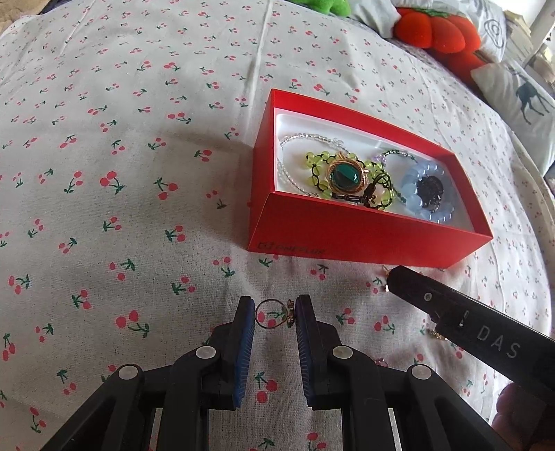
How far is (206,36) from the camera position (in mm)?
251

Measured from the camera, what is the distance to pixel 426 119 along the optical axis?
12.87 inches

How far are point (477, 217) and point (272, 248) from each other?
0.563ft

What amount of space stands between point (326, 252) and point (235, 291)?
0.060m

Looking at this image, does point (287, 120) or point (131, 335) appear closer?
point (131, 335)

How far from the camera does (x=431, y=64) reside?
49.3cm

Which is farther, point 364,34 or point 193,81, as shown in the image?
point 364,34

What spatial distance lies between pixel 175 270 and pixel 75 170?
10.5cm

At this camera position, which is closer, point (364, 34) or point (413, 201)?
point (413, 201)

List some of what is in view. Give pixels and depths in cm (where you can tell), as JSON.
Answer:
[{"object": "green-stone ring", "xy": [344, 177]}, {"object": "open red box", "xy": [347, 228], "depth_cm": 13.4}, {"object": "blue bead bracelet", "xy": [412, 187]}, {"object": "red plush", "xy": [437, 31]}, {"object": "thin ring", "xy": [272, 314]}, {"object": "deer cushion", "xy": [520, 101]}]

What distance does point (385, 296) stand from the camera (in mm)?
166

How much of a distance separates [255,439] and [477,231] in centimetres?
21.7

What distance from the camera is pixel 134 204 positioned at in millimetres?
136

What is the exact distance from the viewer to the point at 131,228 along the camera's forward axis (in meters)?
0.130

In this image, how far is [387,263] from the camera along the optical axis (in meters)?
0.175

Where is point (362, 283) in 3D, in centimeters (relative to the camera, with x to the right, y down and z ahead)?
(5.7, 3.4, 16.4)

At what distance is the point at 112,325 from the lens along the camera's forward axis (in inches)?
4.25

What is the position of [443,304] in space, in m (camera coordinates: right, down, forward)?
(0.090, 0.038, 0.114)
